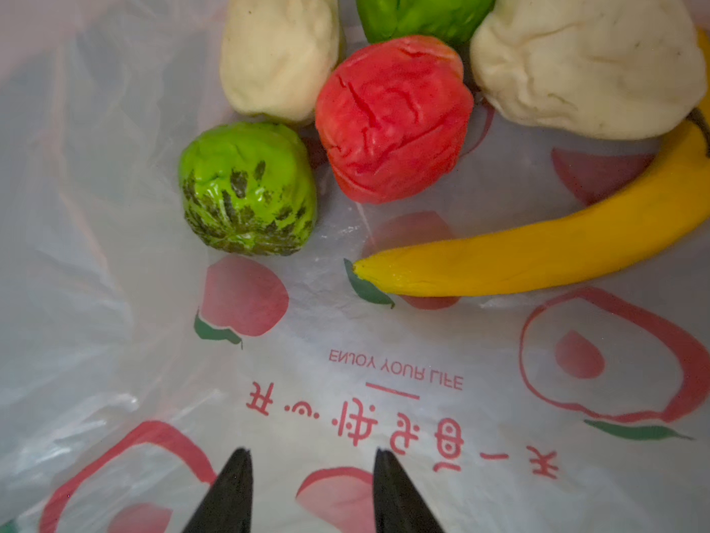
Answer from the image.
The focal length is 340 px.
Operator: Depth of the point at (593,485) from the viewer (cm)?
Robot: 17.3 cm or so.
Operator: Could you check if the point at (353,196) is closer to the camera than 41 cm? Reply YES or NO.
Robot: YES.
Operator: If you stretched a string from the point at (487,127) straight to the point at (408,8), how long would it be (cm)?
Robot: Straight line: 7.4 cm.
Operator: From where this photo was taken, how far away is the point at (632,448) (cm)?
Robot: Estimated at 17.6 cm.
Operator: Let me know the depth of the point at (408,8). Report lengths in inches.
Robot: Around 6.2 in.
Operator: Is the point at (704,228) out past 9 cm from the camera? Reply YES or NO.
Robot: YES.
